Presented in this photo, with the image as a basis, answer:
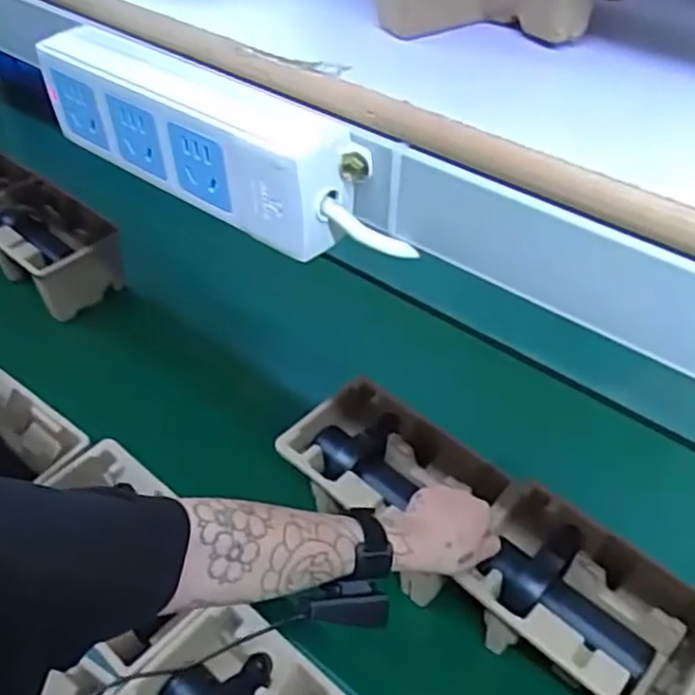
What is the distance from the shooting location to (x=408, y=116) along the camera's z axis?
0.253 meters

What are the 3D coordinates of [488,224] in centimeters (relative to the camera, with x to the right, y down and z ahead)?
(5.1, -4.4, 25.6)

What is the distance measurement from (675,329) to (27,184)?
1.112 metres

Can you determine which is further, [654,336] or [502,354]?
[502,354]

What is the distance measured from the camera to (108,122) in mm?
327

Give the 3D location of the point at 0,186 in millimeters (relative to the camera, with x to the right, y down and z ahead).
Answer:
(-560, -260, 1148)

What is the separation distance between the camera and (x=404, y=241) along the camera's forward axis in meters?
0.287

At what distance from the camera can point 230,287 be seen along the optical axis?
140.0cm

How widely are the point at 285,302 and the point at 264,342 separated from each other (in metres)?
0.110

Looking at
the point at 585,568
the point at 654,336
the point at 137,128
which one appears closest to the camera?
the point at 654,336

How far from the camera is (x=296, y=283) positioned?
1322 mm

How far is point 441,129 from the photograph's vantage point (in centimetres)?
24.6

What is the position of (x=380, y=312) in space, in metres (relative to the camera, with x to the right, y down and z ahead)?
(0.055, -0.058, 1.197)

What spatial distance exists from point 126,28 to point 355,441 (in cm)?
55.0

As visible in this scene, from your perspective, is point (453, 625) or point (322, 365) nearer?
point (453, 625)

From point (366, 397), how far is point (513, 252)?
57.5 cm

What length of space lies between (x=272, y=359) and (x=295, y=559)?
0.923 meters

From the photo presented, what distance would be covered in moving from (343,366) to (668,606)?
2.566 feet

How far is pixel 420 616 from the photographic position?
77.2 cm

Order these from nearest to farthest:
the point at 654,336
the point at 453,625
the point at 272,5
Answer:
the point at 654,336 < the point at 272,5 < the point at 453,625

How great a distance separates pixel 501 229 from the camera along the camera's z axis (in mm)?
253

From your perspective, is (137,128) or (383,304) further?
(383,304)

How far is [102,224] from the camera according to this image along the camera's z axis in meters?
1.062
